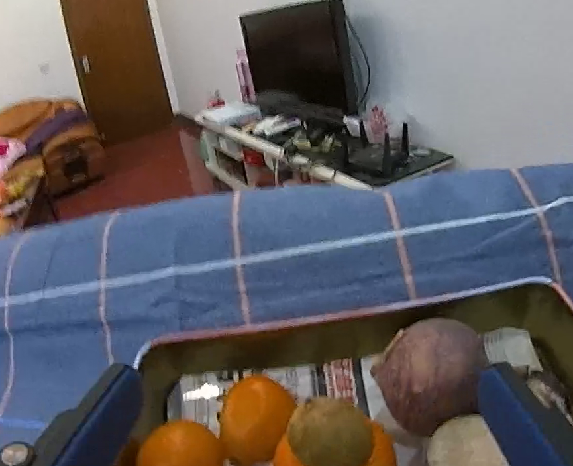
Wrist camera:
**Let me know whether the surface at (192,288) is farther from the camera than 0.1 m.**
Yep.

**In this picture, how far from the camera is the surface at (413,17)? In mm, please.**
Approximately 1158 mm.

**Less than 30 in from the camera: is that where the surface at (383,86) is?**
Nope.

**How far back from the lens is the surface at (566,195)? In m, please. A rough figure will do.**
Approximately 0.21 m.

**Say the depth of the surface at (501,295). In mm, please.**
Approximately 170 mm.

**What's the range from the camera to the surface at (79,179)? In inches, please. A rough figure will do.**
Approximately 114 in.

